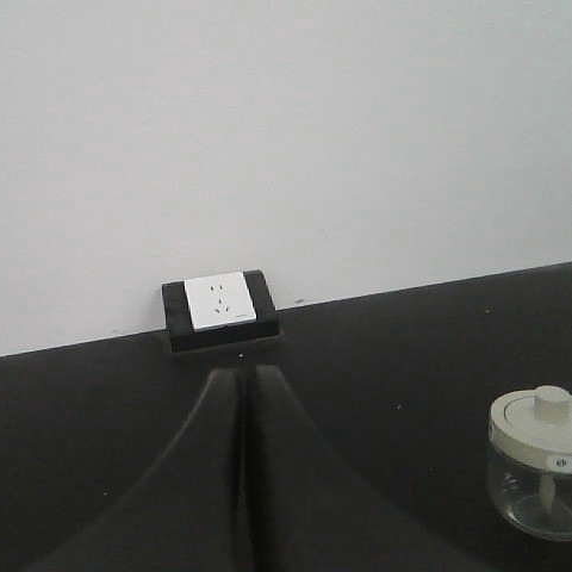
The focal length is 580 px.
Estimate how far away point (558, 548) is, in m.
0.406
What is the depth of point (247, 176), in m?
0.809
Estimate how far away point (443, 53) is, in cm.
81.3
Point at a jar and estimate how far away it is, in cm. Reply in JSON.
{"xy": [551, 455], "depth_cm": 37.9}
